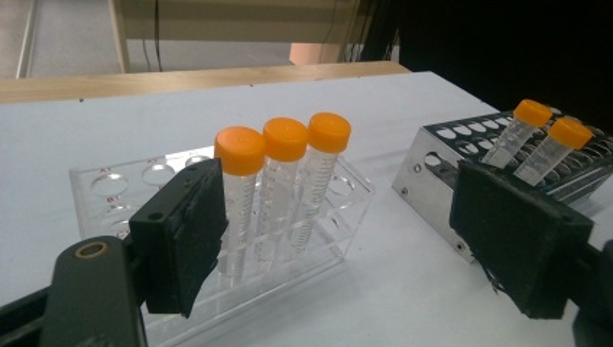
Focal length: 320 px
(1) What is the distance between the orange cap at (x=239, y=140) and the perforated metal rack at (x=456, y=140), measured point to point?
[A] 43 cm
[B] 30 cm
[C] 15 cm
[D] 21 cm
Solution: [D]
(2) How about the orange cap at (x=239, y=140), does it exceed 3.8 cm across?
[A] Yes
[B] No
Solution: [B]
(3) Say which is nearer to the lens: the orange cap at (x=239, y=140) or the perforated metal rack at (x=456, y=140).
[A] the orange cap
[B] the perforated metal rack
Solution: [A]
